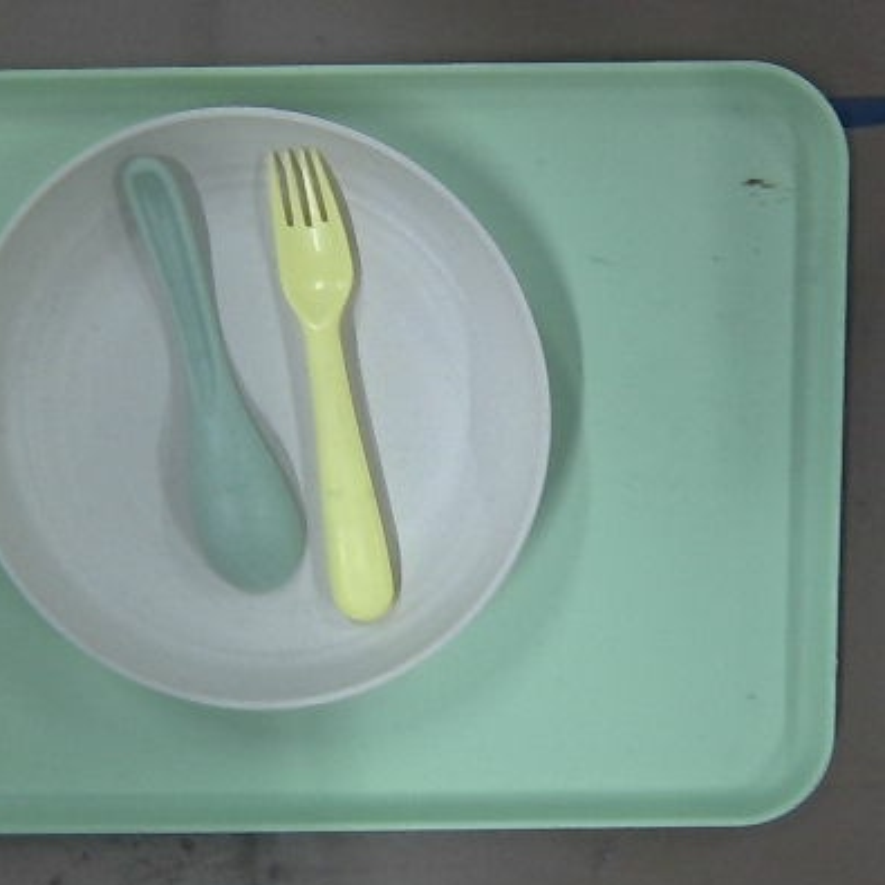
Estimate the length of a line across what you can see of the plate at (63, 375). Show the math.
Real size ~ 20.1 cm
Edges: (252, 108), (252, 706)
Apparent size = 706 - 108 = 598 px
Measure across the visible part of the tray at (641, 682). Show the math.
Real size ~ 26.9 cm
Edges: (309, 69), (317, 828)
Apparent size = sqrt((317 - 309)**2 + (828 - 69)**2) = 759 px
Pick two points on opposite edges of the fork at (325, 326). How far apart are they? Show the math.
Real size ~ 16.1 cm
Edges: (298, 150), (370, 619)
Apparent size = sqrt((370 - 298)**2 + (619 - 150)**2) = 474 px
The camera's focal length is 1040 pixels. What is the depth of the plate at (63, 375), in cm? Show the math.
Distance from the camera = focal length * real size / apparent size = 1040 * 20.1 / 598 = 35.0 cm
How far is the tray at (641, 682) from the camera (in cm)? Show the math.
Distance from the camera = focal length * real size / apparent size = 1040 * 26.9 / 759 = 36.9 cm
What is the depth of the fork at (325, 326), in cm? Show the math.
Distance from the camera = focal length * real size / apparent size = 1040 * 16.1 / 474 = 35.3 cm
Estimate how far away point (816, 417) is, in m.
0.37
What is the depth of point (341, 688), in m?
0.37
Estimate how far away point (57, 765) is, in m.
0.38
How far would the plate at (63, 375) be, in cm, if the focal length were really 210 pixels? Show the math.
Distance from the camera = focal length * real size / apparent size = 210 * 20.1 / 598 = 7.1 cm
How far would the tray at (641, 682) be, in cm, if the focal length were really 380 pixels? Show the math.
Distance from the camera = focal length * real size / apparent size = 380 * 26.9 / 759 = 13.5 cm
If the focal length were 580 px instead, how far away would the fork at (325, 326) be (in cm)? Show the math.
Distance from the camera = focal length * real size / apparent size = 580 * 16.1 / 474 = 19.7 cm
